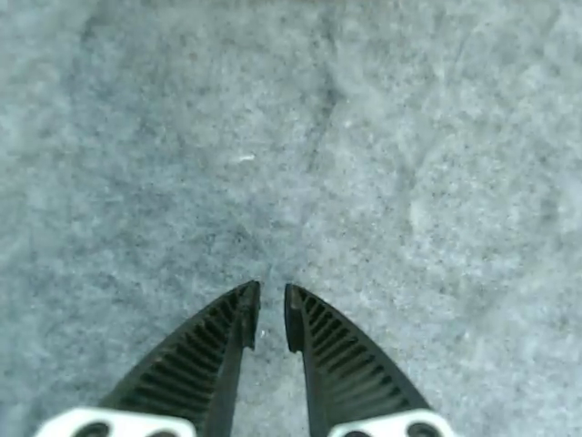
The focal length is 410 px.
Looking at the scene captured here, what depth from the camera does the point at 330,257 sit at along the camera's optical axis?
134 mm

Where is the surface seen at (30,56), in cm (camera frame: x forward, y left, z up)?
(13.6, 9.0, 5.4)

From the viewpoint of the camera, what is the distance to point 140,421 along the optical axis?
0.233ft

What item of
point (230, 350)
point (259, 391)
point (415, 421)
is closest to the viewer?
point (415, 421)

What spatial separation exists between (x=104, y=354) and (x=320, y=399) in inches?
3.00

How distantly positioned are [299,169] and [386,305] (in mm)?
53

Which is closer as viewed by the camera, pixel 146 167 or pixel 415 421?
pixel 415 421

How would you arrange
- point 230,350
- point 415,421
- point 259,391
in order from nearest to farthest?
point 415,421 < point 230,350 < point 259,391

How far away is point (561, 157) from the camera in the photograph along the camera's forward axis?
0.143m

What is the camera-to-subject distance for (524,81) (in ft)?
0.477

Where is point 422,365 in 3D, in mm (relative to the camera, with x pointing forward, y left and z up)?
(132, -39, -47)

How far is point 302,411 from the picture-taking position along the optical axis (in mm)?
127

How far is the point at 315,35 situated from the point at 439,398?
0.127 m

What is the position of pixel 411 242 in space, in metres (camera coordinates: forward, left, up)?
(0.136, -0.037, -0.008)

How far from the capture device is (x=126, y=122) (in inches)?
5.34

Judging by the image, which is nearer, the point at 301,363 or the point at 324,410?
the point at 324,410

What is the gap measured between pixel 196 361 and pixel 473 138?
11.3 centimetres

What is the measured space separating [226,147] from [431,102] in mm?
72

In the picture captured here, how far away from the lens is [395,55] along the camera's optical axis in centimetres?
14.4

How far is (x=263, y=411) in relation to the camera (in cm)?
12.6

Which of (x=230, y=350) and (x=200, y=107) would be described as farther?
(x=200, y=107)

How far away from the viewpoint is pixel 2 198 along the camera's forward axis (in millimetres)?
130

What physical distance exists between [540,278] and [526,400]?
40 millimetres
